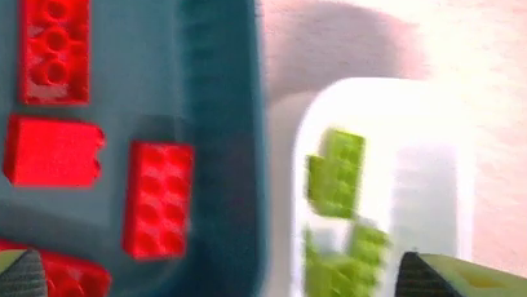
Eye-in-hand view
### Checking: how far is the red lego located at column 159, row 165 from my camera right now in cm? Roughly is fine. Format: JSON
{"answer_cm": 28}

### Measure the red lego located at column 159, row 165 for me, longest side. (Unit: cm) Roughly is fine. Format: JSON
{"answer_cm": 7}

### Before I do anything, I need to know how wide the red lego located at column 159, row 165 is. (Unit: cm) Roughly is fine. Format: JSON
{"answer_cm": 4}

